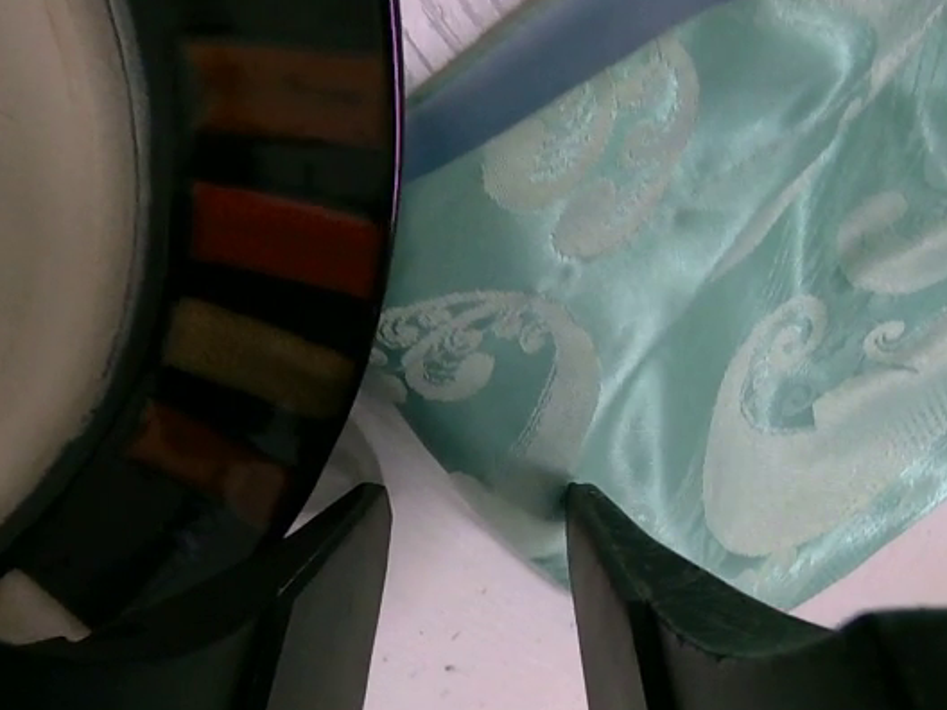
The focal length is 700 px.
* **the plate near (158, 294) L-R distance from jaws:** Left 4 centimetres.
* **gripper lateral delta to the green cloth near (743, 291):** Right 6 centimetres.
* **fingertip plane to the green cloth:** 4 centimetres.
